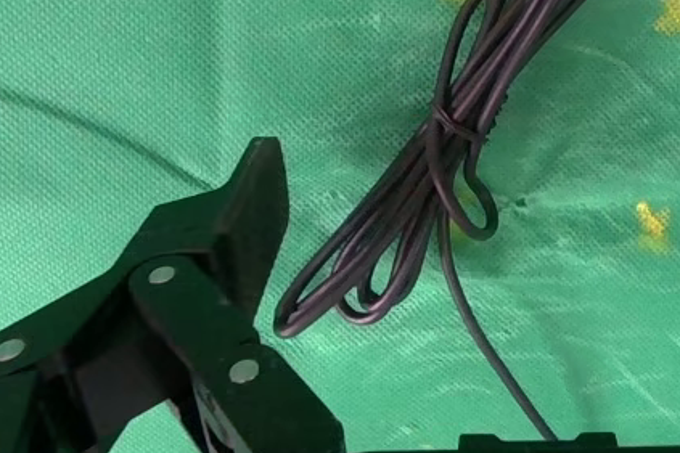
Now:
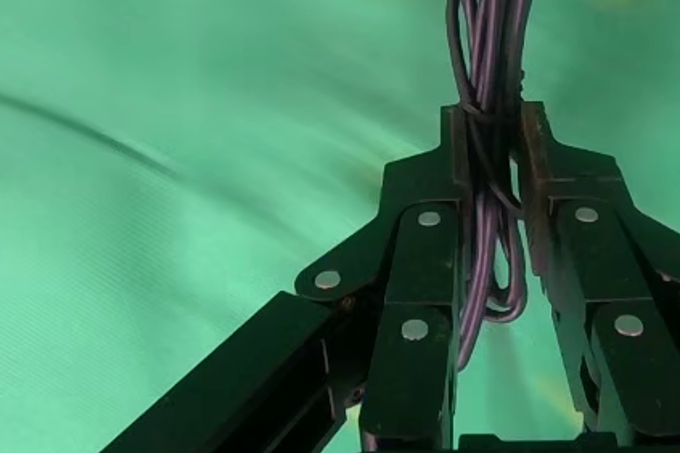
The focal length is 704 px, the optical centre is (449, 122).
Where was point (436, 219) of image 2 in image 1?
on the gripper
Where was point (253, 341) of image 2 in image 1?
on the gripper
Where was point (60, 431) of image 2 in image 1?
out of view
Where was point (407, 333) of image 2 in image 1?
on the gripper
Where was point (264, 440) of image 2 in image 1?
on the gripper
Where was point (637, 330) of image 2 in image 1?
on the gripper
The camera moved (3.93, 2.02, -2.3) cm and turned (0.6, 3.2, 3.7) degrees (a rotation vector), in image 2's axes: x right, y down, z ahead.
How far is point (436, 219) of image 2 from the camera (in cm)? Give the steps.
Match in image 1: it moves with the camera, so can't triangulate
Depth ≈ 11.4 cm
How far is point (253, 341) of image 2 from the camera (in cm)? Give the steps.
Match in image 1: it moves with the camera, so can't triangulate
Depth ≈ 8.8 cm
